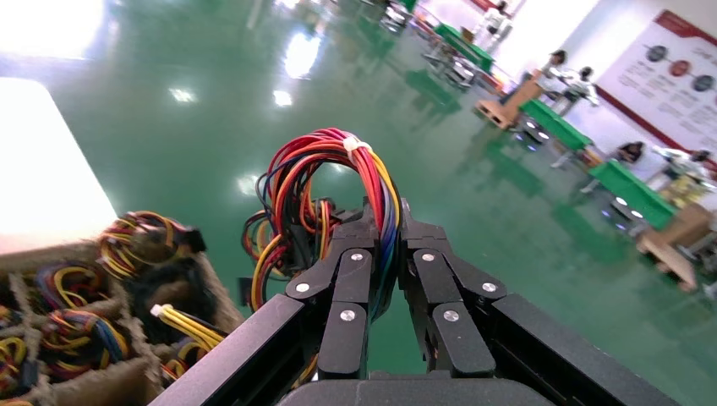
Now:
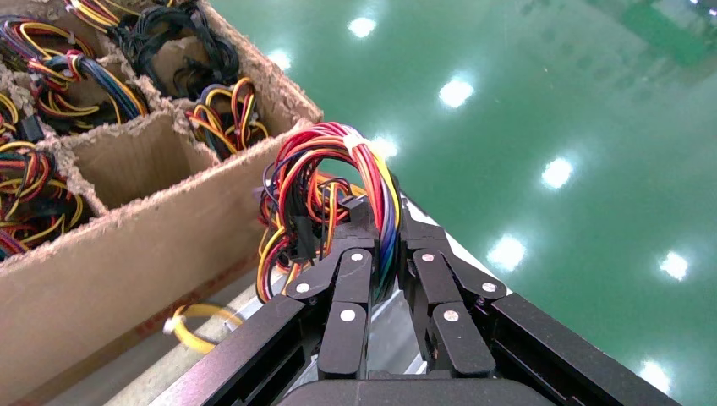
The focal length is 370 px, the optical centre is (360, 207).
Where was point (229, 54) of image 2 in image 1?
[208, 302]
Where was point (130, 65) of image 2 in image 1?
[129, 308]
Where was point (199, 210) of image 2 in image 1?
out of view
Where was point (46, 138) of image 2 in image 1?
[39, 383]
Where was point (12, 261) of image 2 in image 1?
out of view
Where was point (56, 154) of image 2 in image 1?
[42, 402]
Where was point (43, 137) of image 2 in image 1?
[36, 382]
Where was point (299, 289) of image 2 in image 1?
on the gripper
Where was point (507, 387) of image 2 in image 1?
on the gripper
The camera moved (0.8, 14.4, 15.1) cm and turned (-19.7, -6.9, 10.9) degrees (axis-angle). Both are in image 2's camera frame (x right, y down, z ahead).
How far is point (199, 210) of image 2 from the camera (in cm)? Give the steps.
Match in image 1: out of view, so can't triangulate
Estimated depth ≈ 29.9 cm
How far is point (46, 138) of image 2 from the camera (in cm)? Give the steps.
Match in image 1: (39, 383)
Lens distortion: small
Corrected for the turn = (39, 383) rotated by (19.7, 6.9, -10.9) degrees = (158, 279)
Shift in y = 279 − 138 = 141 px
Pixels from centre = 279 − 207 = 72 px
Depth = (focal length × move down − pixels from centre × move ahead) / shift = (370 × 14.4 − 72 × 15.1) / 141 = (5328 − 1087.2) / 141 = 4240.8 / 141 = 30.1 cm
